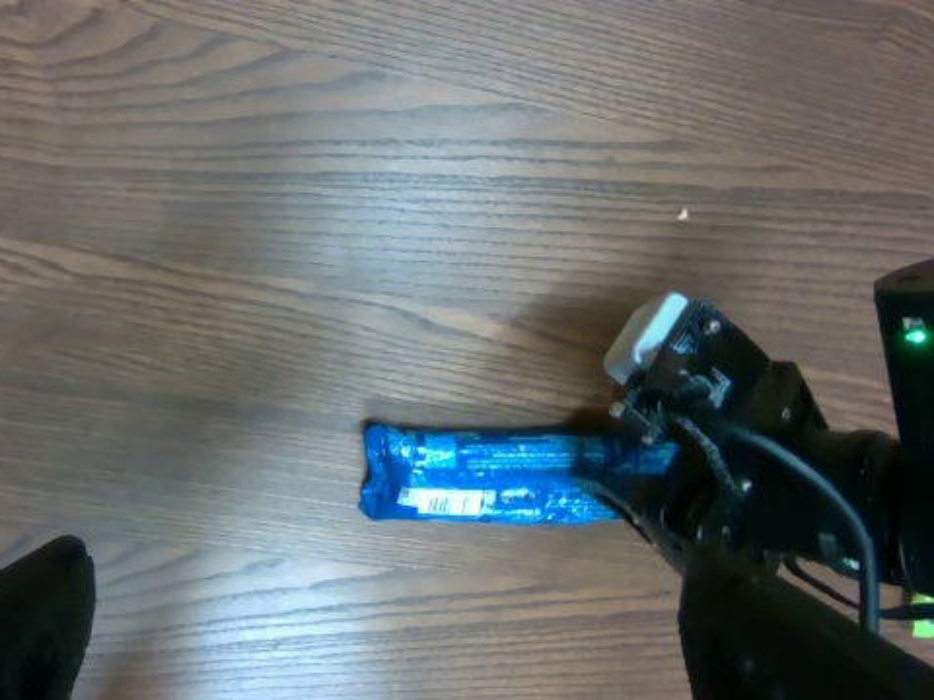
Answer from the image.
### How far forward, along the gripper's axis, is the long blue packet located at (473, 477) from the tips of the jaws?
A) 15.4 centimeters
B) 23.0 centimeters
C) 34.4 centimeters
B

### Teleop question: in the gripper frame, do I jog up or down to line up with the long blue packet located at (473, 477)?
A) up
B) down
B

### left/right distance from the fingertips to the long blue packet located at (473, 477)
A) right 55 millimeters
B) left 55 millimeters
A

